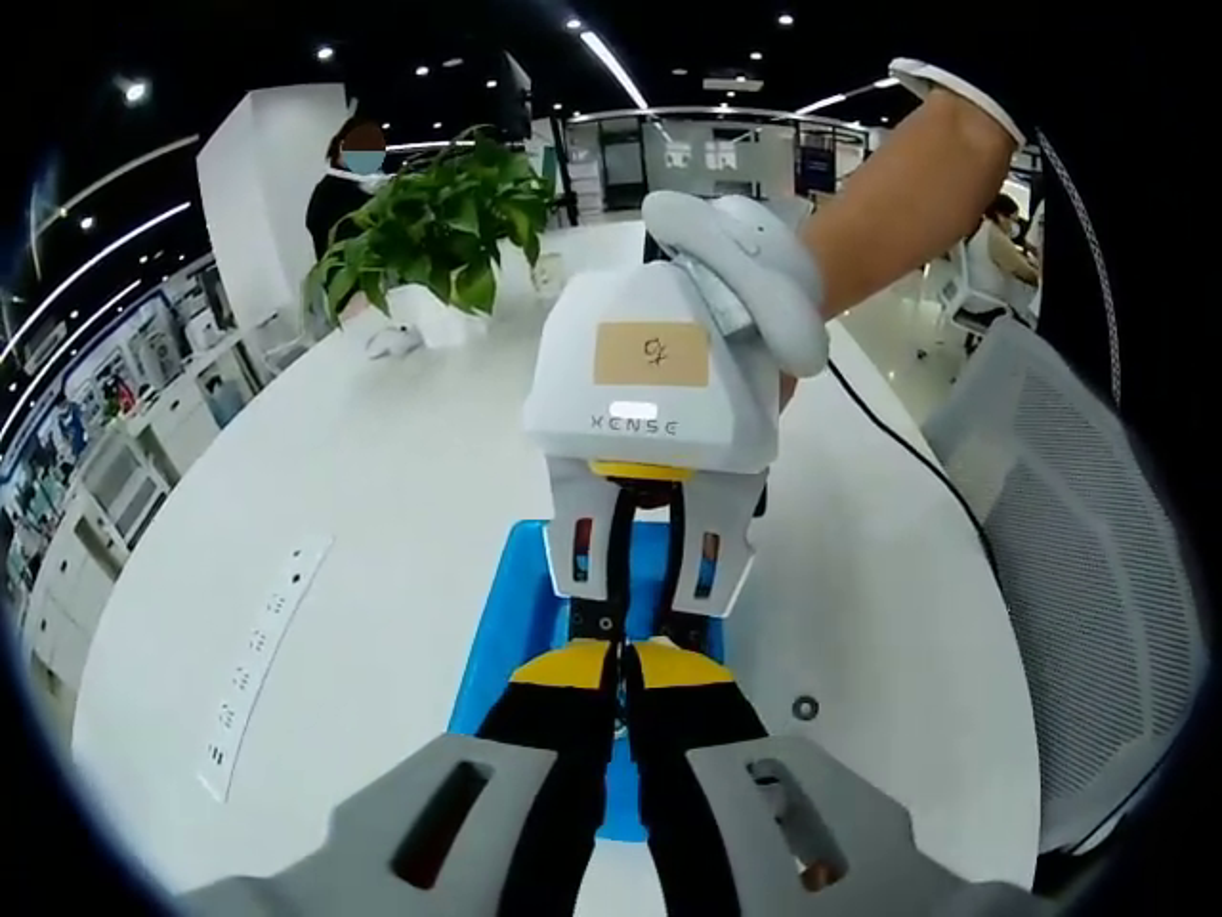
Query: What is the real-world size of the tan sticker at its longest? Use cm.
Result: Roughly 2.5 centimetres.
